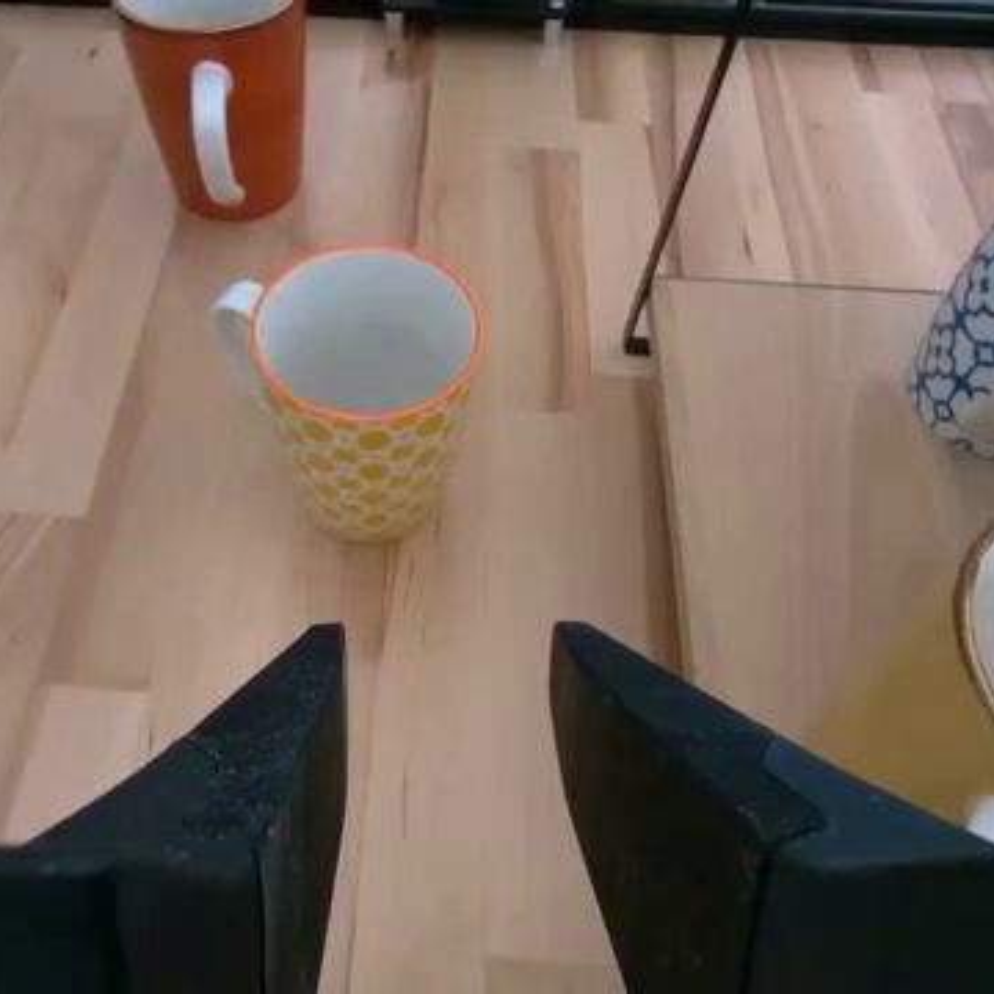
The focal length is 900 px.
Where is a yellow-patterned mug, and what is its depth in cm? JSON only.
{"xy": [354, 340], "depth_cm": 36.7}
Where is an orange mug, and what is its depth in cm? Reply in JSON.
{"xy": [219, 51], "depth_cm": 40.9}
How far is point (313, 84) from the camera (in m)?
0.580
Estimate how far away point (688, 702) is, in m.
0.082
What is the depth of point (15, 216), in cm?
51.2
